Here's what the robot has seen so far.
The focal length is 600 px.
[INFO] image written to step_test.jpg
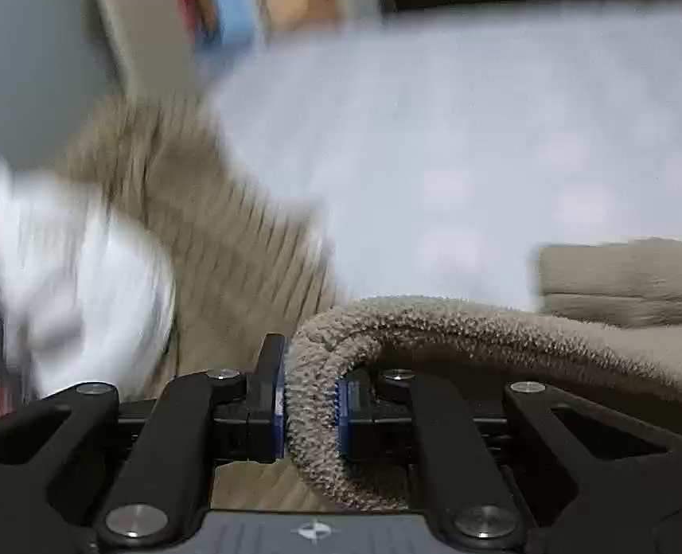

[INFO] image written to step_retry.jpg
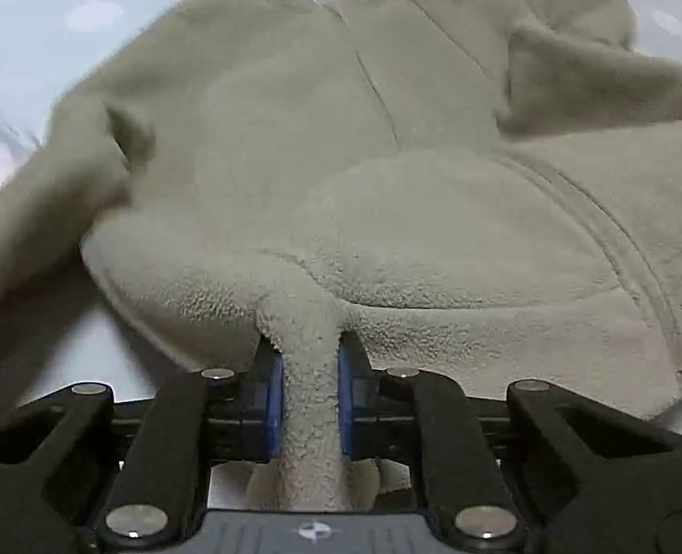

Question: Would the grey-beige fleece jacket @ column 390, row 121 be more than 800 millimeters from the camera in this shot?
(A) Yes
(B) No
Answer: B

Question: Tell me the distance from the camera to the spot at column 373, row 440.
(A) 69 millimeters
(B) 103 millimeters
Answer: B

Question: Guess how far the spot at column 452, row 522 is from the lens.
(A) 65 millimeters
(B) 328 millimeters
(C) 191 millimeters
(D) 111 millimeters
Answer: A

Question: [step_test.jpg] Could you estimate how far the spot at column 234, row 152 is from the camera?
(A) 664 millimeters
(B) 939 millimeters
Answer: B

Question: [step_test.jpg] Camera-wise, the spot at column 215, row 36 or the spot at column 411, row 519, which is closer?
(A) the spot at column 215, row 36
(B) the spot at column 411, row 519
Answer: B

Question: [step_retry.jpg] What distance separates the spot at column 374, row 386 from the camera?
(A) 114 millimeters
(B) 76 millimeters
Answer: A

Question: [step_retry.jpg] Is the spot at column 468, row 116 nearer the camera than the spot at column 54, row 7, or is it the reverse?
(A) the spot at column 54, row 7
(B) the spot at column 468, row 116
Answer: B

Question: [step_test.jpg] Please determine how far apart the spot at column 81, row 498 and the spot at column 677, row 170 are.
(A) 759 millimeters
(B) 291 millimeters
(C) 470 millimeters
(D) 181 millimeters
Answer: A

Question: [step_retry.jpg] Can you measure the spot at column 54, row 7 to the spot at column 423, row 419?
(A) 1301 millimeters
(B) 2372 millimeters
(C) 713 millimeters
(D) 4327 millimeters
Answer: C

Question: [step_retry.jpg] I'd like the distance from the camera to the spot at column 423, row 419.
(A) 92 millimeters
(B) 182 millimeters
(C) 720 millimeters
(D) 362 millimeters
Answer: A

